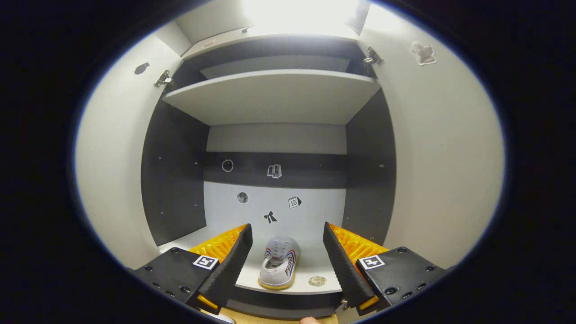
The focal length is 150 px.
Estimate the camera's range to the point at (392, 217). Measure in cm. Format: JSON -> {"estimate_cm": 15.9}
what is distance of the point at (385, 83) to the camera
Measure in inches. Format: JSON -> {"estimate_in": 6.2}
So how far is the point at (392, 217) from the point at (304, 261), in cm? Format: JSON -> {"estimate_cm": 26.1}
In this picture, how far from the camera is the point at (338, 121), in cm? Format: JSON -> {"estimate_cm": 41.6}
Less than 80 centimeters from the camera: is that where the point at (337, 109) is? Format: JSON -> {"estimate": true}
